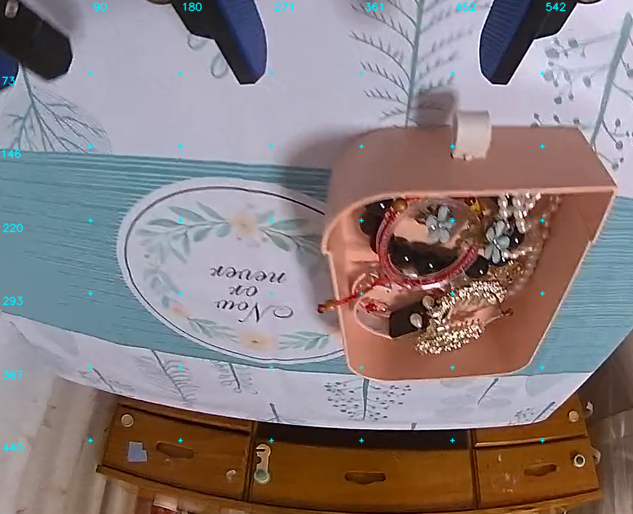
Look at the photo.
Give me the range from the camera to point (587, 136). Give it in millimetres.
186mm or so.
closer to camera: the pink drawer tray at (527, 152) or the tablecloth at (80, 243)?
Should be the pink drawer tray.
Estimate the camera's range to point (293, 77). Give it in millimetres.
Estimated at 183mm.
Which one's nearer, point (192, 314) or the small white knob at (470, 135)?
The small white knob at (470, 135) sits closer.
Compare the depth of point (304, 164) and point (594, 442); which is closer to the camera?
Point (304, 164) is closer to the camera.
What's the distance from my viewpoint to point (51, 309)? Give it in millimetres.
Its depth is about 380mm.
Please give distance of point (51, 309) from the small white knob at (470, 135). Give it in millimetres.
I get 415mm.
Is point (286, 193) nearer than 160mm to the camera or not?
No.
